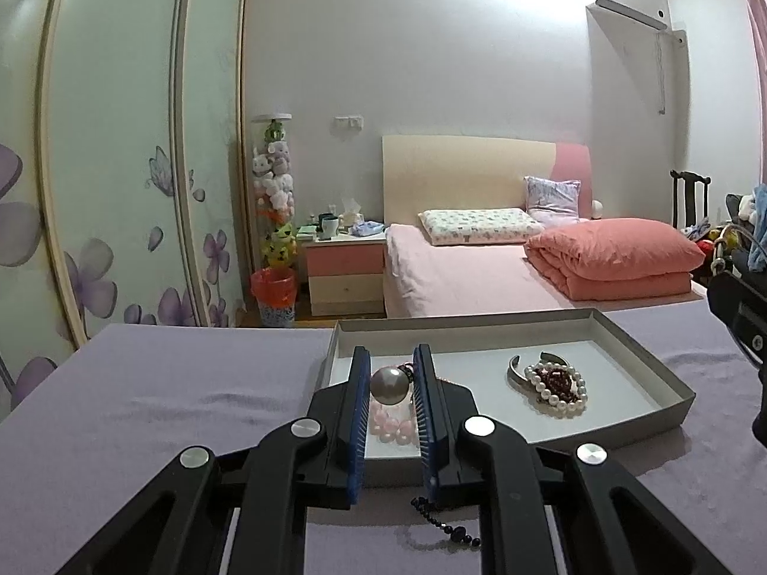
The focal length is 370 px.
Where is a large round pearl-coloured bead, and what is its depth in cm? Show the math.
Pixel: (389, 385)
Edges: (389, 366), (389, 405)
Size in the image = 405 - 366 = 39 px
Physical size: about 1.3 cm
Depth = focal length * physical size / size in the image = 370 * 1.3 / 39 = 12.3 cm
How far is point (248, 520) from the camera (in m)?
0.05
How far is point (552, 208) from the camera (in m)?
2.15
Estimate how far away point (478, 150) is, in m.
2.16
